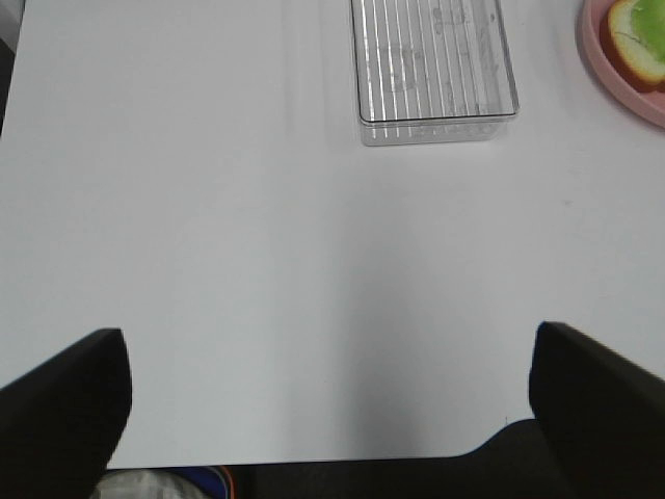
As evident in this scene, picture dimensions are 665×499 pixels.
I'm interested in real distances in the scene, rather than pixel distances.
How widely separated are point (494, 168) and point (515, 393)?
7.47 inches

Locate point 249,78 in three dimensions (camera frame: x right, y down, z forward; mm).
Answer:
(-76, -140, 487)

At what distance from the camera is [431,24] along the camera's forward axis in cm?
50.8

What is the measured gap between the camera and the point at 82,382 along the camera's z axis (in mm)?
99

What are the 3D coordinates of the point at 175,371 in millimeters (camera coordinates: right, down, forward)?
(-120, 112, 397)

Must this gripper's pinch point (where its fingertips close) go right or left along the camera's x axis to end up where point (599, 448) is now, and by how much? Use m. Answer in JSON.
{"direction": "right", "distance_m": 0.050}

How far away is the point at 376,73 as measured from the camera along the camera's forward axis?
0.492 m

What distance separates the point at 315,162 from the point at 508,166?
0.172m

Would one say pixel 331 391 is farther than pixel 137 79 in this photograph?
No

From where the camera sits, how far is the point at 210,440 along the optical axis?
0.380m

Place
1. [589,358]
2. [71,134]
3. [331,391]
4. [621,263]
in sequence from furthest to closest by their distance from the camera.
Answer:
[71,134]
[621,263]
[331,391]
[589,358]

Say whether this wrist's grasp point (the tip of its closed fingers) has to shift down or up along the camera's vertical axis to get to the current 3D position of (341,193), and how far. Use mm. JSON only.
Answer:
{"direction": "up", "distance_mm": 61}

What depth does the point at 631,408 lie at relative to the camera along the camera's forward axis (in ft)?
0.284

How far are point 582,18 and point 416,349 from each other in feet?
1.207

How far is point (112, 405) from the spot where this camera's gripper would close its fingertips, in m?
0.048

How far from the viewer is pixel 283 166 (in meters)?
0.457

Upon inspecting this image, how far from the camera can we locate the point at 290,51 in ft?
1.631

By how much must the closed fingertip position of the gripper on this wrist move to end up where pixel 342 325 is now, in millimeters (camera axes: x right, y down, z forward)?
(10, 47, 288)

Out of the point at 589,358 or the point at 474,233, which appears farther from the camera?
the point at 474,233

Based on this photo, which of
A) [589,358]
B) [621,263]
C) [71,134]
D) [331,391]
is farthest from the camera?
[71,134]

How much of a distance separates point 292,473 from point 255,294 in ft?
0.444

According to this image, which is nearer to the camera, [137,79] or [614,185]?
[614,185]

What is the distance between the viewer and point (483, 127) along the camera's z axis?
443mm

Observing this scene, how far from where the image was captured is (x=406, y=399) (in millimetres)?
390

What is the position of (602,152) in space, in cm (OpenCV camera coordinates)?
(24.3, -6.7, 46.3)

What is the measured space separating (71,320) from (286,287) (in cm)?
17.1

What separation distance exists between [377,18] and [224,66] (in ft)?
0.519
